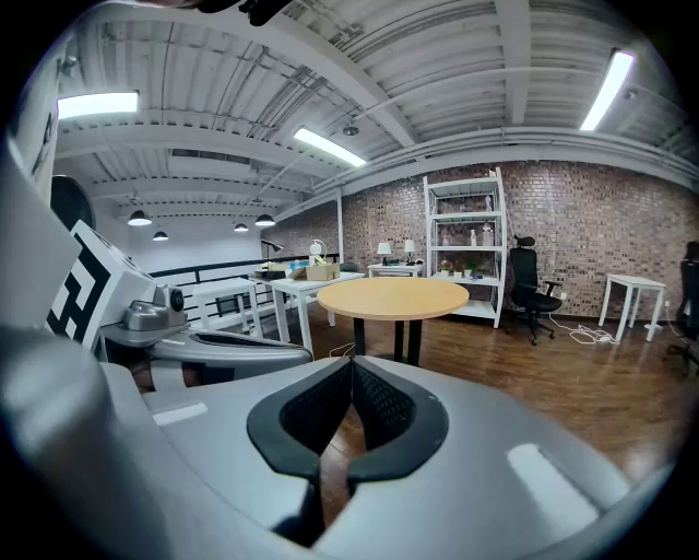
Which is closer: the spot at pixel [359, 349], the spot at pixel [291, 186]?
spot at pixel [359, 349]

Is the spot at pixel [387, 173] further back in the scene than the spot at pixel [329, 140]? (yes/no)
Yes.

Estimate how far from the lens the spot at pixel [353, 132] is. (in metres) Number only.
1.57

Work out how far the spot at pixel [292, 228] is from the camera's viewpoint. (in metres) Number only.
5.23

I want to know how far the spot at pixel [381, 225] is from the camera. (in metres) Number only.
3.19

